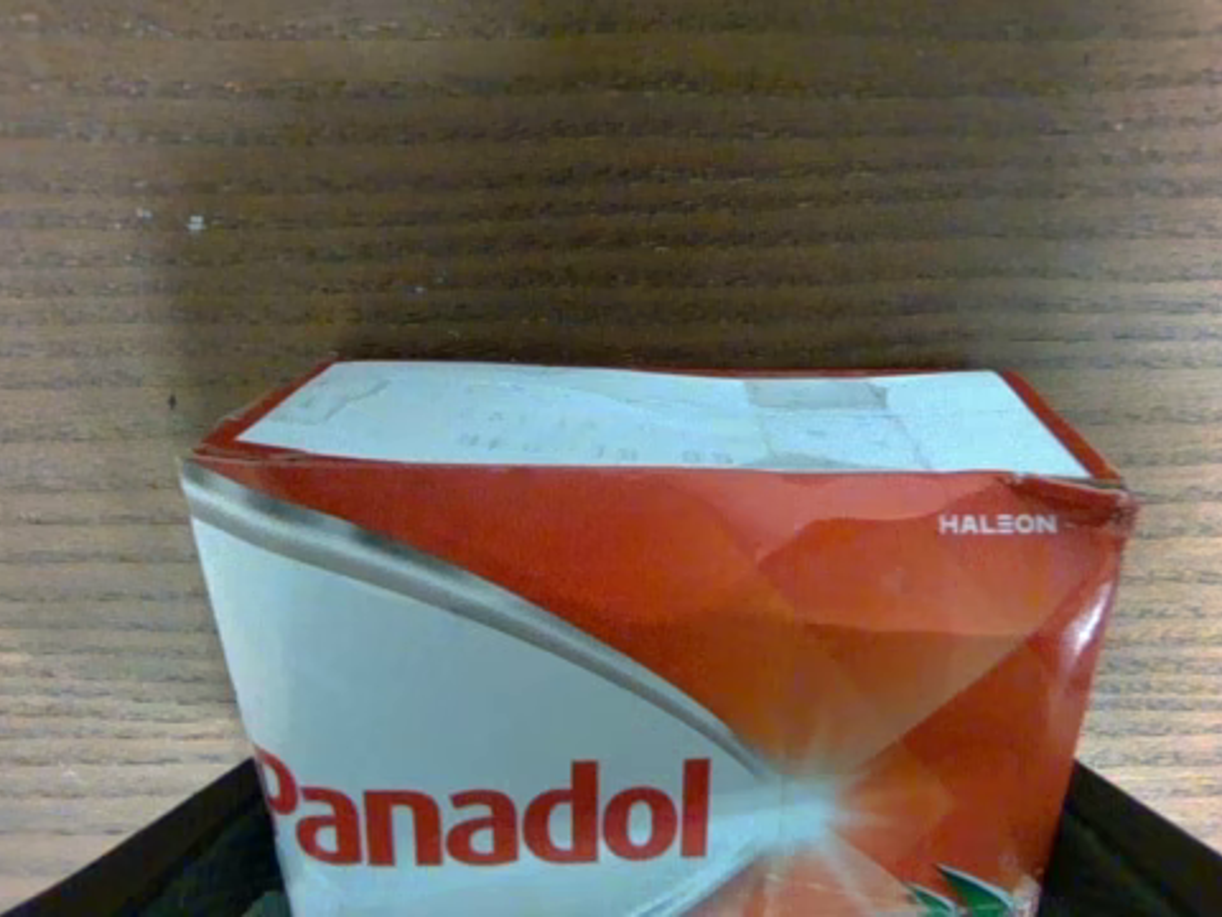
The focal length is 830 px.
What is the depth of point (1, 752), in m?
0.101
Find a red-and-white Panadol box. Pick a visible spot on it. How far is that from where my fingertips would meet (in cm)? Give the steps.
Where the fingertips would meet: pixel (629, 751), depth ≈ 9.5 cm
Red-and-white Panadol box: pixel (663, 622), depth ≈ 6.1 cm
Ahead = object depth - fingertip depth = 6.1 - 9.5 = -3.4 cm
Right of the fingertips ≈ 0.3 cm
Down from the fingertips ≈ -2.2 cm
Total distance = √(ahead² + right² + down²) = √((-3.4)² + 0.3² + (-2.2)²) = 4.1 cm
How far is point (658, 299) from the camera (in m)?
0.086
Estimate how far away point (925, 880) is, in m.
0.067
